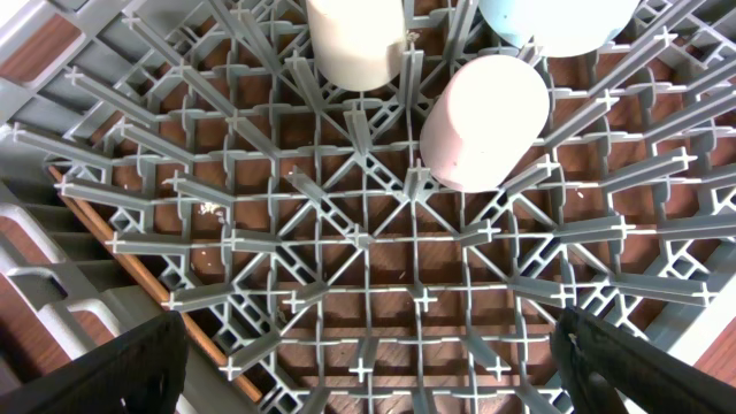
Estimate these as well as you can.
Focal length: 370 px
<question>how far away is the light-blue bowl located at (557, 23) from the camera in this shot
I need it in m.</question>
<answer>It's 0.245 m away.</answer>
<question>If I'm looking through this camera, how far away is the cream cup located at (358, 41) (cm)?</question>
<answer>The depth is 24.4 cm.</answer>
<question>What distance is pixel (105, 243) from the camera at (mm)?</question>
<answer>It's about 294 mm away.</answer>
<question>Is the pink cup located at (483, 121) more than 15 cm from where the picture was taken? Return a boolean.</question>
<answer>True</answer>
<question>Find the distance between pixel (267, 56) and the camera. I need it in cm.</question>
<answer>29.2 cm or so.</answer>
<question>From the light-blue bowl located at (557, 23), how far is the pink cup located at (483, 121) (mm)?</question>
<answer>The distance is about 106 mm.</answer>
